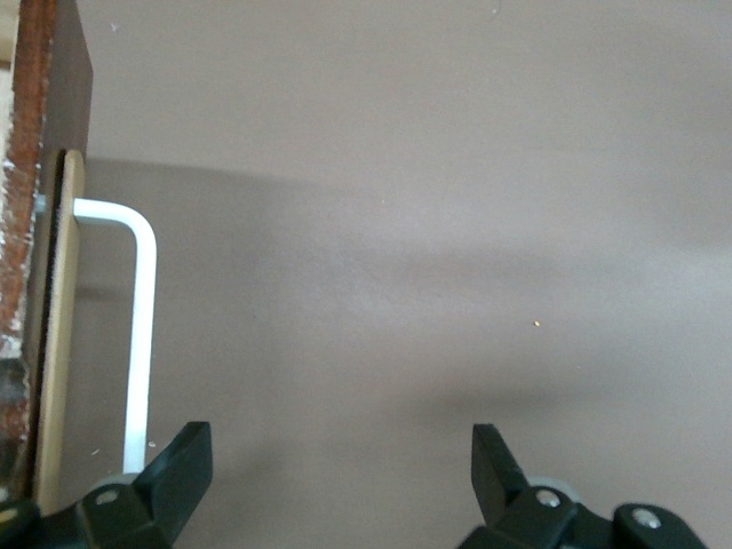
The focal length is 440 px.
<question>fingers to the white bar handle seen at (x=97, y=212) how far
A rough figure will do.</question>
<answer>It measures 5 inches.</answer>
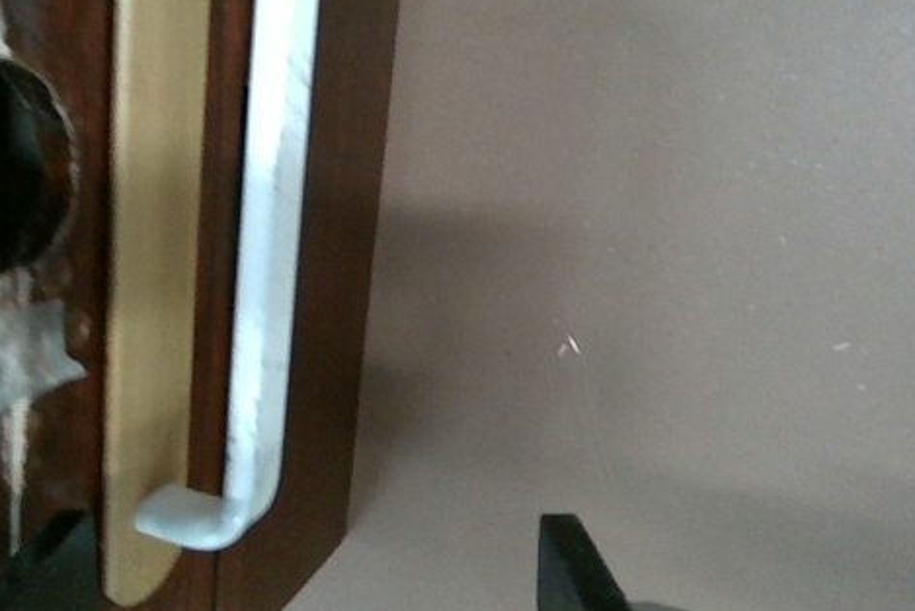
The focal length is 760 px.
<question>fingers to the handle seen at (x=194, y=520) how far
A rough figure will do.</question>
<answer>It measures 1 inch.</answer>
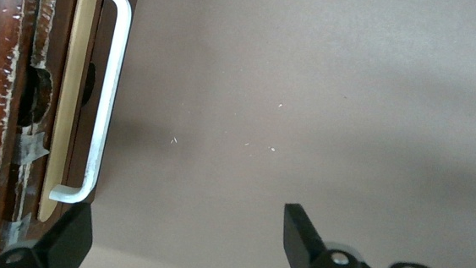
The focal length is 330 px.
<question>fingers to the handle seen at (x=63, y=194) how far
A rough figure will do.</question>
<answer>It measures 5 inches.</answer>
